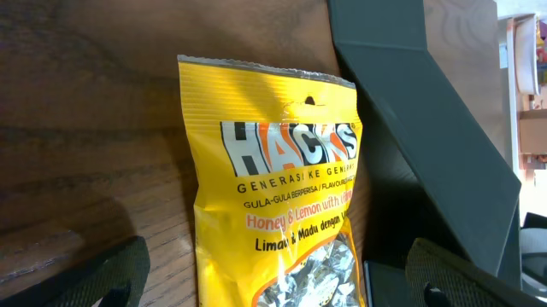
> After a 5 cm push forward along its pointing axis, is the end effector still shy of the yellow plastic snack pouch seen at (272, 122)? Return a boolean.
false
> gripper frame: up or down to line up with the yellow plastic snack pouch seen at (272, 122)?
up
